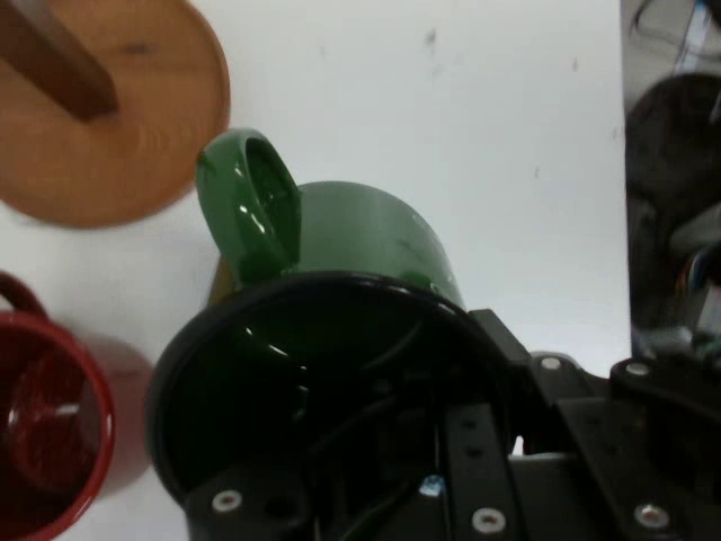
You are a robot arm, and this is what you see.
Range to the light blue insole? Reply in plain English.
I don't see any light blue insole in this image.

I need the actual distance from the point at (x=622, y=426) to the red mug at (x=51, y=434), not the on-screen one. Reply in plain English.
From the point at (x=622, y=426) to the red mug at (x=51, y=434) it is 31.3 cm.

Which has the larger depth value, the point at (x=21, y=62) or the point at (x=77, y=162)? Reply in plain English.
When the point at (x=21, y=62) and the point at (x=77, y=162) are compared by camera distance, the farther is the point at (x=77, y=162).

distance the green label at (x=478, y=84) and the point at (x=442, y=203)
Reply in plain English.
I can't see the green label here.

